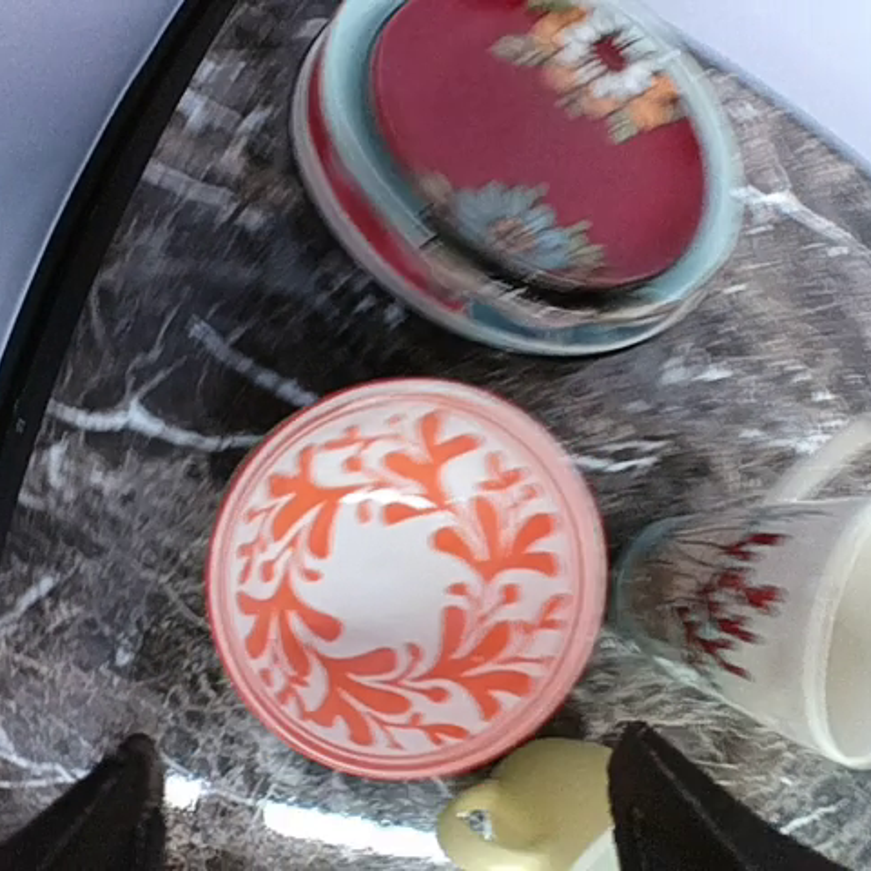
How far must the fingertips go to be at the plates located at <536, 146>?
My estimate: 23 centimeters.
From the tips of the fingers, how far forward along the approach axis is the yellow mug located at <536, 817>?
6 centimeters along the approach axis.
How far is it, along the gripper's heading, from the fingertips to the bowl located at <405, 572>?
About 8 centimeters along the axis.
how far to strafe and how far to raise or lower to aim at the yellow mug located at <536, 817>
Slide 6 centimeters right and 11 centimeters down.
